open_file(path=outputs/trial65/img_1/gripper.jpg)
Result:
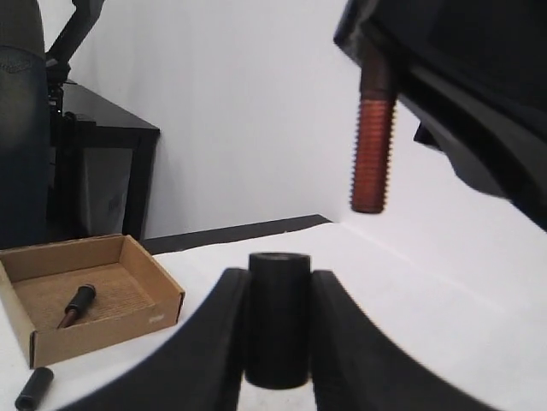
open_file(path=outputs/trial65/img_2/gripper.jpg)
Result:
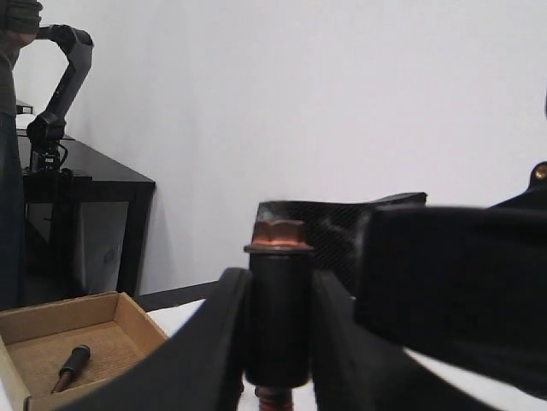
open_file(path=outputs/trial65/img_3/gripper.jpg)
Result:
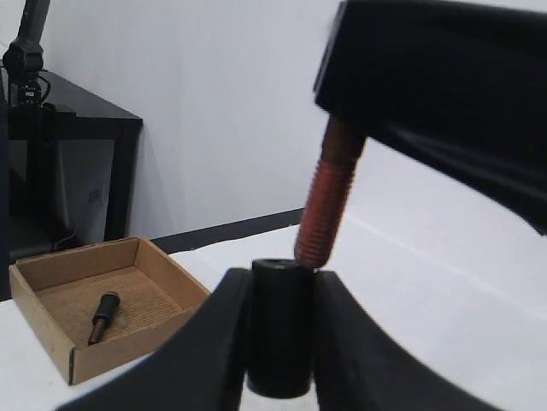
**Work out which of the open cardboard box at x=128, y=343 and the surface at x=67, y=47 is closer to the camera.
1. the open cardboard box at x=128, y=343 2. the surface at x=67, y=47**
1

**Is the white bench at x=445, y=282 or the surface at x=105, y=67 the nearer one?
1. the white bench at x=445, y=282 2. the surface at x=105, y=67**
1

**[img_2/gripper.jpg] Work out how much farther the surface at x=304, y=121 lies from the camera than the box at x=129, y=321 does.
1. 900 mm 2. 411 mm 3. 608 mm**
2

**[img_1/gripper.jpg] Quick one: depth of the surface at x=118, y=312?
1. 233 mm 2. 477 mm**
2

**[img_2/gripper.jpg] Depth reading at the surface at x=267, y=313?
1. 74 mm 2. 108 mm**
2

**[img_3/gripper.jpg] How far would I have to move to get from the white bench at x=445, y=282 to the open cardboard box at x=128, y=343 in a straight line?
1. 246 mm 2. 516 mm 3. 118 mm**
2

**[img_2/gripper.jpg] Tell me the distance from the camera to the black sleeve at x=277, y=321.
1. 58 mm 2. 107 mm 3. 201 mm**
2

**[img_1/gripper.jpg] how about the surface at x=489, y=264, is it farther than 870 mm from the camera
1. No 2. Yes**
1

